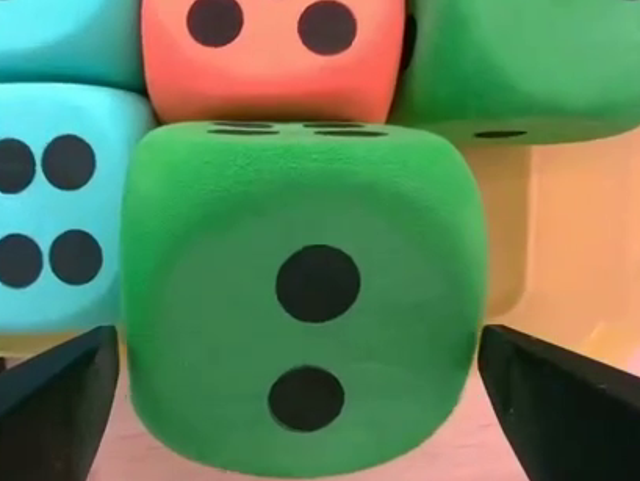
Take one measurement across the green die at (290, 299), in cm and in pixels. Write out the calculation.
Actual span ≈ 7.3 cm
Endpoints: (124, 299), (485, 299)
Span in pixels = 485 − 124 = 361 px
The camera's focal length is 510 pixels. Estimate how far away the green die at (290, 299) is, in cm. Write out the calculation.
Distance = focal length × actual span ÷ span in pixels = 510 × 7.3 ÷ 361 = 10.3 cm
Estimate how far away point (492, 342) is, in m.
0.103
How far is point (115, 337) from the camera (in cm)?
10.6
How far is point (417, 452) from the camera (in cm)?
23.5
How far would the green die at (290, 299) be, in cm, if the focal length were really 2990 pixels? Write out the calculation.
Distance = focal length × actual span ÷ span in pixels = 2990 × 7.3 ÷ 361 = 60.5 cm
